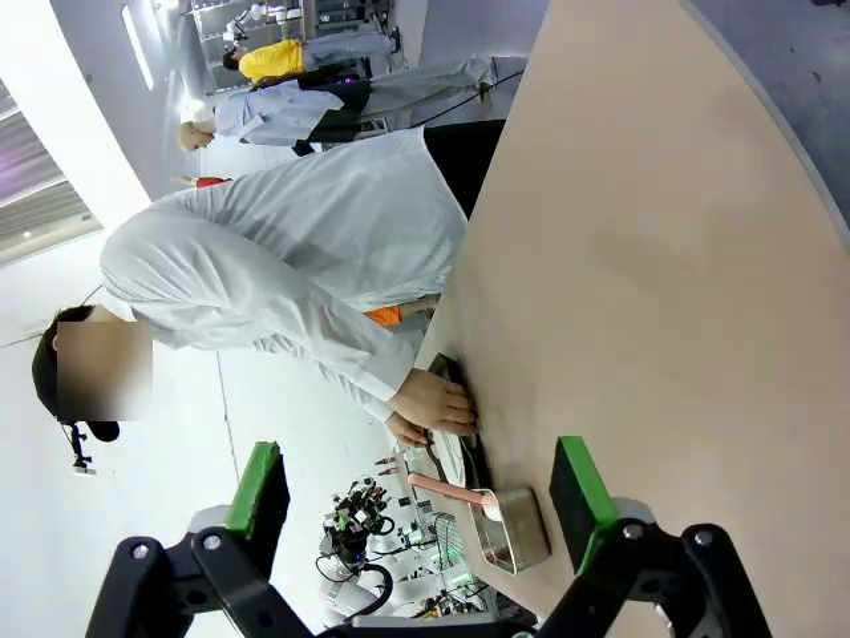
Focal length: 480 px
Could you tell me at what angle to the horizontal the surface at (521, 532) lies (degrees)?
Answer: 76
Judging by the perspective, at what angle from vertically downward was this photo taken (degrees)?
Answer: 78
